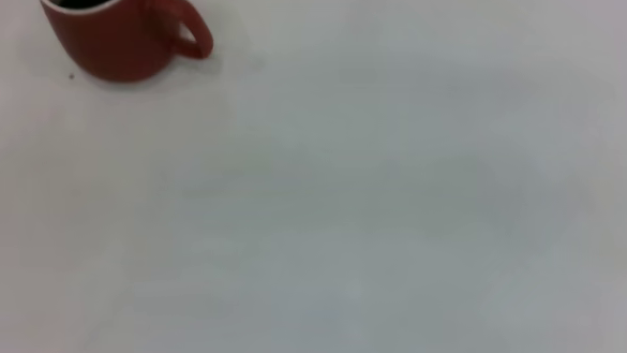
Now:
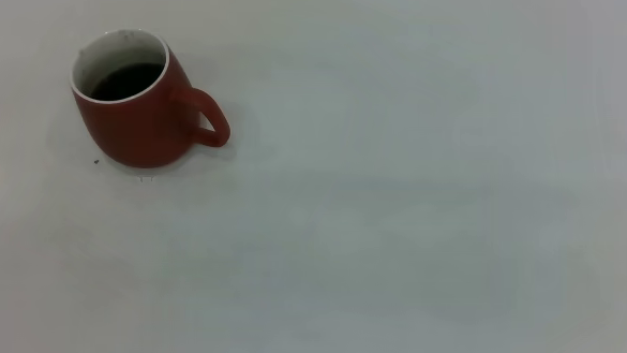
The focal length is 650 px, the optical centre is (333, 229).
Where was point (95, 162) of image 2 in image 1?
[70, 77]
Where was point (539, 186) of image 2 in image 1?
[547, 98]
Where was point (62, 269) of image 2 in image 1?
[43, 194]
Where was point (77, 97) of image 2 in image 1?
[44, 4]
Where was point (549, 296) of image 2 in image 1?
[553, 218]
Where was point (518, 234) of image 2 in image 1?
[522, 151]
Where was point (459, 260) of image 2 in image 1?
[459, 180]
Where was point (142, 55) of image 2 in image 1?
out of view
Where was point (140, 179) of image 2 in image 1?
[120, 95]
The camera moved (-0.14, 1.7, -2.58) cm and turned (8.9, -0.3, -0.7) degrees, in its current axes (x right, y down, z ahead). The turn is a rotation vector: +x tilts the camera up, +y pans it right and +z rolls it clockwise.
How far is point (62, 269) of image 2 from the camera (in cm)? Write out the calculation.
Same point in image 1: (43, 194)
Lens distortion: small
Without the rotation = (43, 194) rotated by (-8.9, 0.3, 0.7) degrees = (46, 292)
Shift in y = 292 - 269 = 23 px
Pixels from centre = 292 - 229 = 63 px
Depth = (focal length × move down - pixels from centre × move ahead) / shift = (650 × 1.7 - 63 × (-2.58)) / 23 = (1105 - (-162.54)) / 23 = 1267.54 / 23 = 55.1 cm
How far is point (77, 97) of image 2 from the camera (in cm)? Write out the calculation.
Same point in image 1: (44, 4)
Lens distortion: small
Without the rotation = (44, 4) rotated by (-8.9, 0.3, 0.7) degrees = (62, 109)
Shift in x = 62 - 77 = -15 px
Pixels from centre = 62 - 333 = -271 px
Depth = (focal length × move right - pixels from centre × move ahead) / shift = (650 × (-0.14) - (-271) × (-2.58)) / (-15) = (-91 - 699.18) / (-15) = -790.18 / (-15) = 52.7 cm
